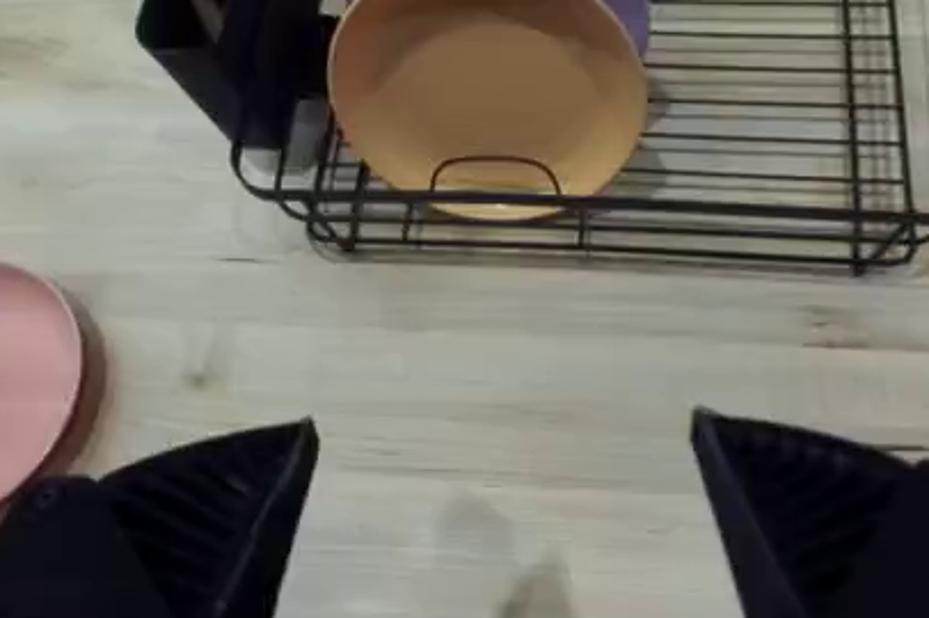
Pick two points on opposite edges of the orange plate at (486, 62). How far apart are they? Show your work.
True size ≈ 17.0 cm
Edges: (330, 69), (643, 79)
Apparent size = √((643 − 330)² + (79 − 69)²) = 313 px
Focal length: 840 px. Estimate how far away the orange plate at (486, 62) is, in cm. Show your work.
Depth = focal length × true size / apparent size = 840 × 17.0 / 313 = 45.6 cm
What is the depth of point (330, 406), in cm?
50.9
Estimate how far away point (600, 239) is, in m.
0.529
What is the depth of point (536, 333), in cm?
51.1
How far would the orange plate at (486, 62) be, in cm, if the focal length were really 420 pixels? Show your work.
Depth = focal length × true size / apparent size = 420 × 17.0 / 313 = 22.8 cm
